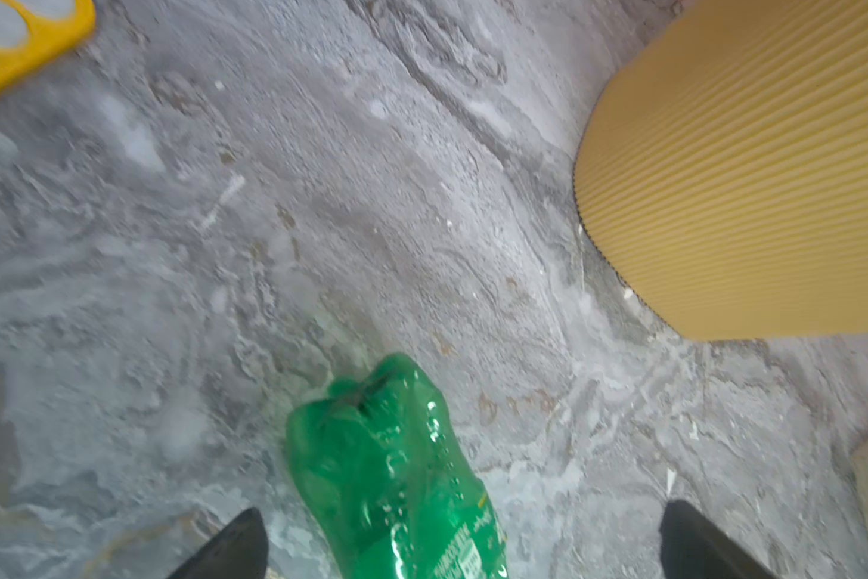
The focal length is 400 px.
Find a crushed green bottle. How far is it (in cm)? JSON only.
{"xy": [393, 494], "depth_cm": 14.0}
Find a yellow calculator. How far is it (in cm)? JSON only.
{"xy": [0, 10], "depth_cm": 14.0}
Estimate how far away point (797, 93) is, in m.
0.177
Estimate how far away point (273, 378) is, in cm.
17.2
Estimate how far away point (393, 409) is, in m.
0.144
